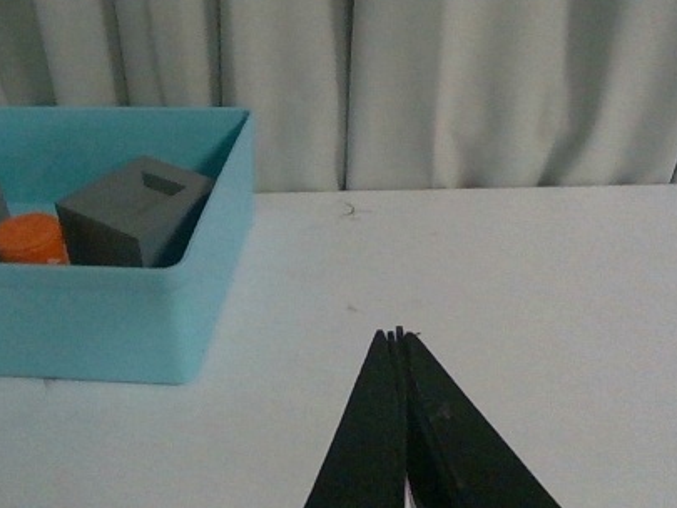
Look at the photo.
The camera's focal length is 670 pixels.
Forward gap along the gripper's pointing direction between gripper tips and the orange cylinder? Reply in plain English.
Around 30.9cm forward.
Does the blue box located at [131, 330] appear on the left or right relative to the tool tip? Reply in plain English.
From what I can see, left.
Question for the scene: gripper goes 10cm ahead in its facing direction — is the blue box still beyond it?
yep
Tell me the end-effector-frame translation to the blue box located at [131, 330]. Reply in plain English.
Shift 12.2cm left, 20.6cm down and 23.7cm forward.
